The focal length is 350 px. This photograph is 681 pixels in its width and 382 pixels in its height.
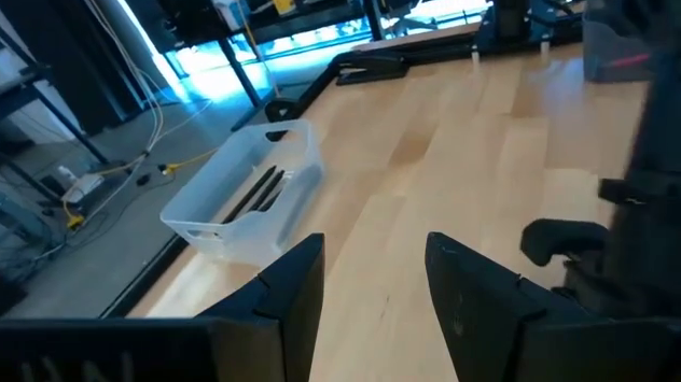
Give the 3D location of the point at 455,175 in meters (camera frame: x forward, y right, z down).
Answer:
(0.414, 0.136, -0.018)

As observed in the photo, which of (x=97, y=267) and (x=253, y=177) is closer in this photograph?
(x=253, y=177)

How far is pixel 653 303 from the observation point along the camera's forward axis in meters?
0.15

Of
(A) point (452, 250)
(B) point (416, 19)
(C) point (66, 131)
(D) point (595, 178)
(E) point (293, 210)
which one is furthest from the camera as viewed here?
(C) point (66, 131)

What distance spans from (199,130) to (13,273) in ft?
5.67

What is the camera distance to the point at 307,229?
0.43m

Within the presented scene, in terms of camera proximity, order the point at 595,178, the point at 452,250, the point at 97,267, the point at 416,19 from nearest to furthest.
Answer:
the point at 452,250, the point at 595,178, the point at 97,267, the point at 416,19

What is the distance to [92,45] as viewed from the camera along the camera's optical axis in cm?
364.6

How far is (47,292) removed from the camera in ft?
6.95

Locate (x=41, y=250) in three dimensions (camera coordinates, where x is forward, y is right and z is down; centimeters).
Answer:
(255.0, -219.8, 43.6)

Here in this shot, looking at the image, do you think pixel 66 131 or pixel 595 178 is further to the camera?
pixel 66 131

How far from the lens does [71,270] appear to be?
2215 millimetres

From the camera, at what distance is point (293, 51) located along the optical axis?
368.4cm

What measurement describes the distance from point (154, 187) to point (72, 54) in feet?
6.65

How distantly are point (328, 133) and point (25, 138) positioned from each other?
4.49m

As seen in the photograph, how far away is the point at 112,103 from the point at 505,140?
4.47 meters

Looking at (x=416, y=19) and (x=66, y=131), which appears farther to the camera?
(x=66, y=131)

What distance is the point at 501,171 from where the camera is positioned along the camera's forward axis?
39.3 centimetres

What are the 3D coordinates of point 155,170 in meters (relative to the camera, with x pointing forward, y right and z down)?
(2.957, -1.567, -0.173)

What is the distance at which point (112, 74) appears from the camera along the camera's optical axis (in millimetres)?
3820

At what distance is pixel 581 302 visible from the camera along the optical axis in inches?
8.05

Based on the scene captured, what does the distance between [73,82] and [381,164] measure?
4.29 m

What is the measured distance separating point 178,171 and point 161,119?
151.3 cm
